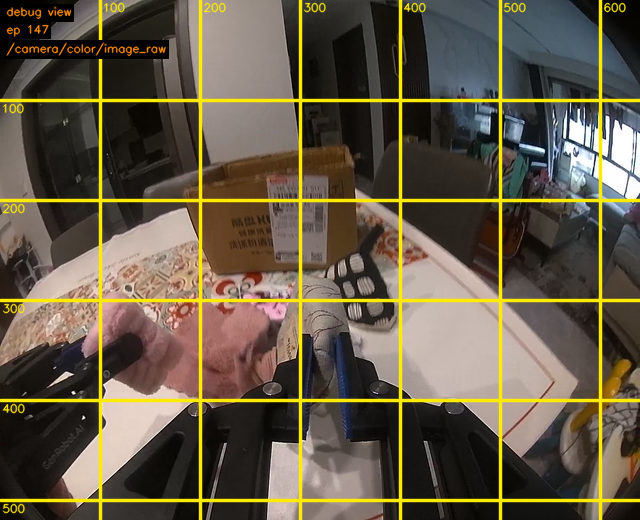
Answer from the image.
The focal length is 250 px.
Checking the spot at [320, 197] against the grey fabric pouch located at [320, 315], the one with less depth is the grey fabric pouch located at [320, 315].
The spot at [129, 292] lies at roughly thirty-seven centimetres from the camera.
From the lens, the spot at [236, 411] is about six centimetres away.
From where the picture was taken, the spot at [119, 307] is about eleven centimetres away.
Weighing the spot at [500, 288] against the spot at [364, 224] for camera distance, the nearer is the spot at [364, 224].
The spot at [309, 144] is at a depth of three hundred fifty-five centimetres.
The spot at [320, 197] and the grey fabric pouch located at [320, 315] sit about nineteen centimetres from each other.
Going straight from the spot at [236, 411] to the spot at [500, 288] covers one hundred sixty centimetres.
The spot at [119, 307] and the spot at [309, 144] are four hundred four centimetres apart.
